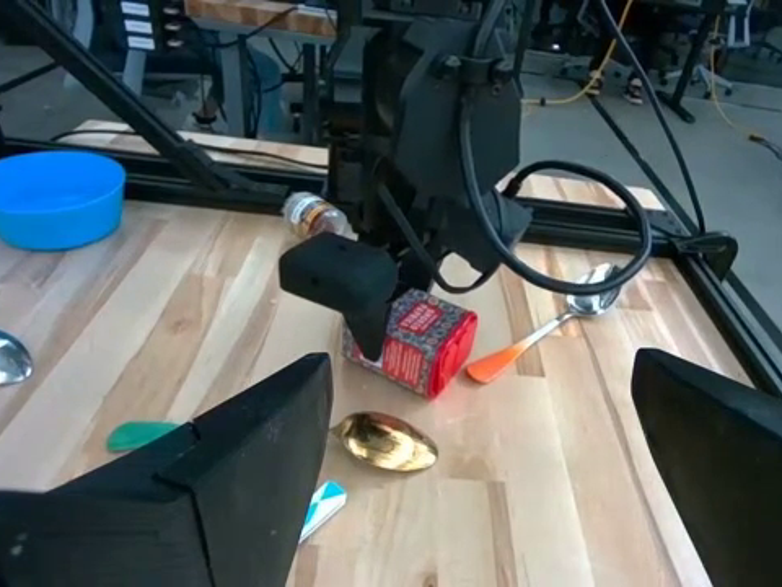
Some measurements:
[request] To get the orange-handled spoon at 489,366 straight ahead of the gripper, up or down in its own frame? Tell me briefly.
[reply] It's down in the gripper's frame.
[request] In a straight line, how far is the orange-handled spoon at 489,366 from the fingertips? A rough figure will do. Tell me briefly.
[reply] My estimate: 12 inches.
